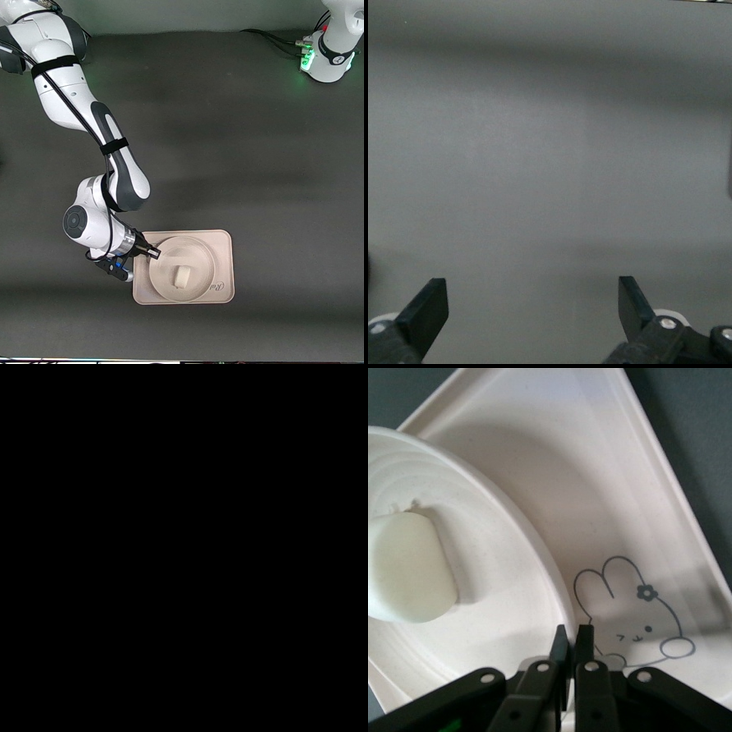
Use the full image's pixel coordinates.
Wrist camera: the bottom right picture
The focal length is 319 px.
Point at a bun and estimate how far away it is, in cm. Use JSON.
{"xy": [398, 567], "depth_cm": 15.2}
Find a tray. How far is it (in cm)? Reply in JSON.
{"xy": [595, 461], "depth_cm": 15.2}
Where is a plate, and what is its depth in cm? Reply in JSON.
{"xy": [509, 613], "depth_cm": 17.1}
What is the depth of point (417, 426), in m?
0.188
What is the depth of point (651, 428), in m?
0.139
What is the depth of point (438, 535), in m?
0.167
